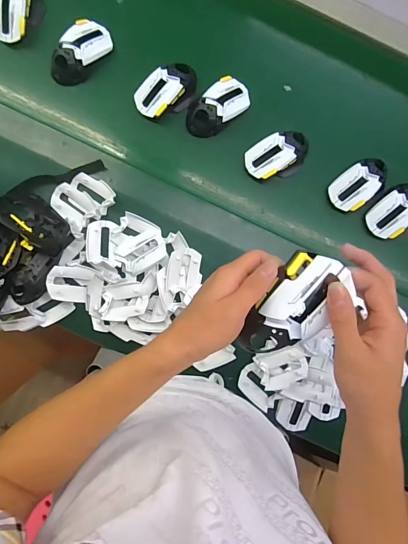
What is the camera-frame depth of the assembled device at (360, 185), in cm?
62.5
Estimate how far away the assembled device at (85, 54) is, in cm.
60.6
